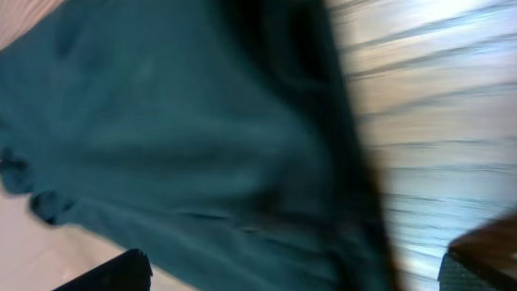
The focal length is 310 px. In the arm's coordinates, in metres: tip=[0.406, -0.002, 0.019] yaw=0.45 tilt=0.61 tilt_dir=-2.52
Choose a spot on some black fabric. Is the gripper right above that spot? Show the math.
Black fabric: at (175, 142)
Going straight down, the gripper lands at: (336, 217)
Gap right in the image ≈ -0.085 m
Gap up in the image ≈ 0.006 m
Image right, in the arm's axes = (cos(yaw), sin(yaw)) = (cos(0.45), sin(0.45)) = (0.900, 0.435)
Image up, in the arm's axes = (-sin(yaw), cos(yaw)) = (-0.435, 0.900)
Move = gap right · image right + gap up · image up = -0.085 · (0.900, 0.435) + 0.006 · (-0.435, 0.900) = (-0.079, -0.032) m
New position = tip + move = (0.406, -0.002) + (-0.079, -0.032) = (0.327, -0.034) m
Distance to move = √((-0.079)² + (-0.032)²) = 0.085 m
Lined up (within 0.02 m)? 0.085 ≥ 0.02, so no
